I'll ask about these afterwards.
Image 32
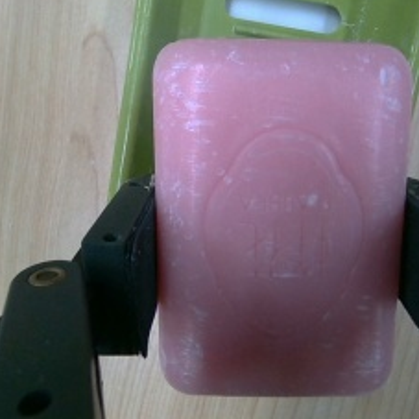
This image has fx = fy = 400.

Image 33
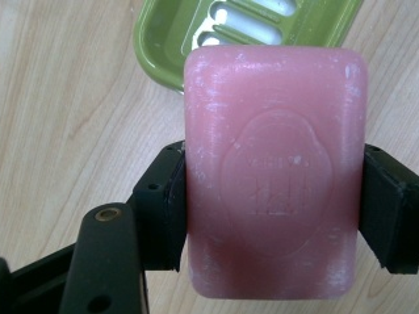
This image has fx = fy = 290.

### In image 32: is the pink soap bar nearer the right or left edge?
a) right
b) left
a

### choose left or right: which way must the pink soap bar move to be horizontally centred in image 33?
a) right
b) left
b

